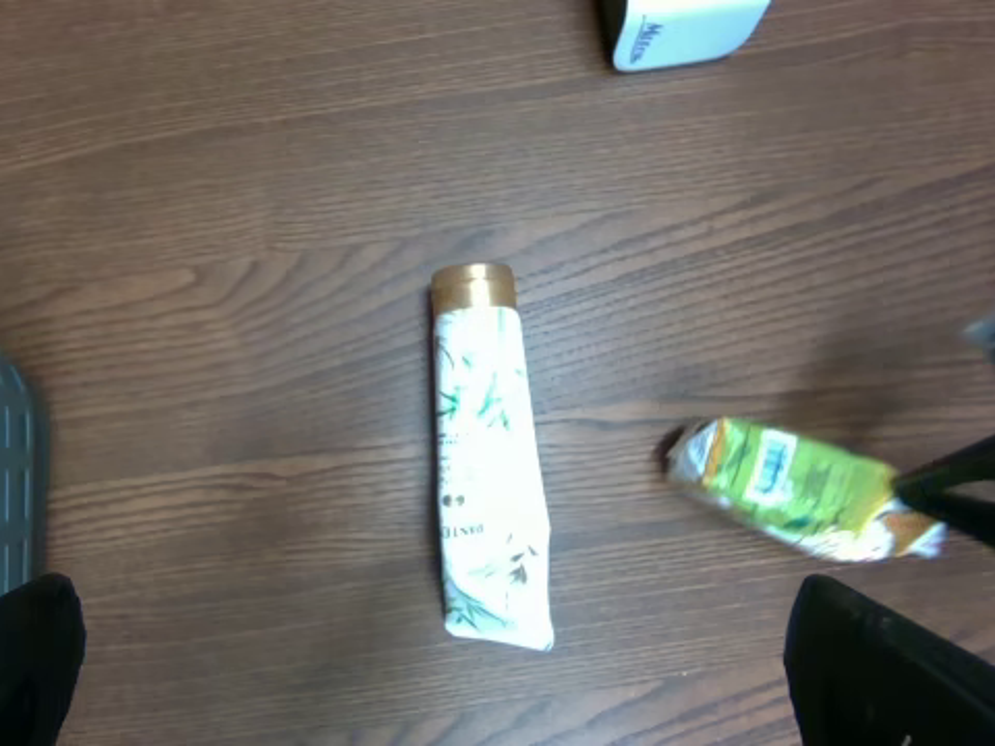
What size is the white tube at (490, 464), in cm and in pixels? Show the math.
Physical size ~ 20.2 cm
Edges: (483, 265), (498, 642)
Apparent size = sqrt((498 - 483)**2 + (642 - 265)**2) = 377 px
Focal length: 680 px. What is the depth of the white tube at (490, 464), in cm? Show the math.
Depth = focal length * physical size / apparent size = 680 * 20.2 / 377 = 36.4 cm
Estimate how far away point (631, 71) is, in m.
0.434
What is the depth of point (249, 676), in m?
0.381
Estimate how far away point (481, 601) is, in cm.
34.7
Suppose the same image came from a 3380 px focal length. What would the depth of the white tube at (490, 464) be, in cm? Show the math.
Depth = focal length * physical size / apparent size = 3380 * 20.2 / 377 = 181.1 cm
